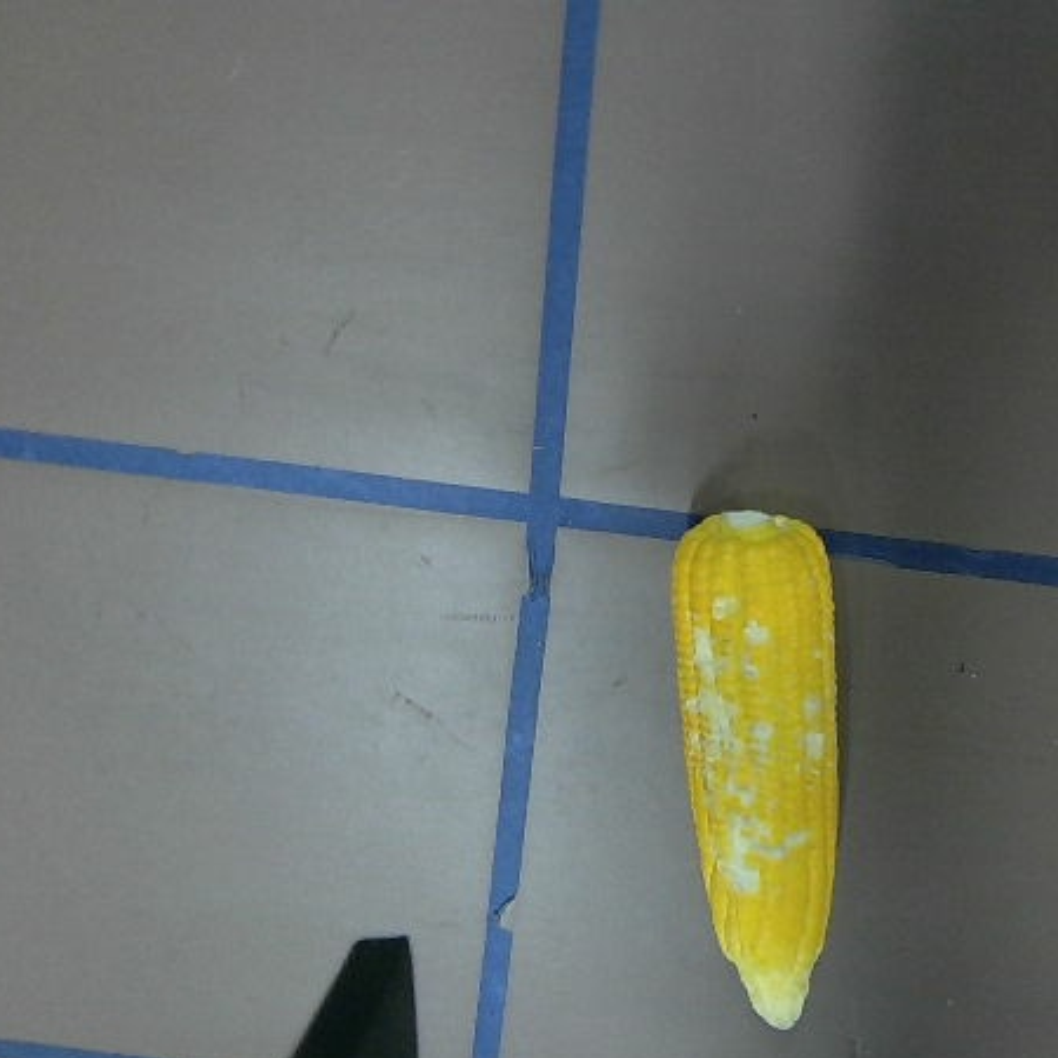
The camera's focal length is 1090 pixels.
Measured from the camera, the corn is 318 mm away.
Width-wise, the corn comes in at 46 mm.
